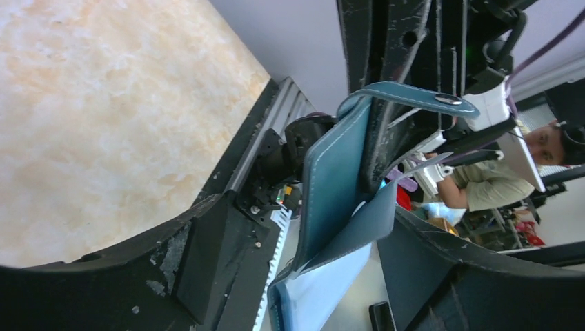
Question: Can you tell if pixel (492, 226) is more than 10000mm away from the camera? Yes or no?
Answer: No.

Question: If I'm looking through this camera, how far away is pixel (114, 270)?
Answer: Around 62mm.

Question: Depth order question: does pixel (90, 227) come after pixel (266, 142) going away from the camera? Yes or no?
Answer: No.

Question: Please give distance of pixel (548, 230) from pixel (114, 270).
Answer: Around 5329mm.

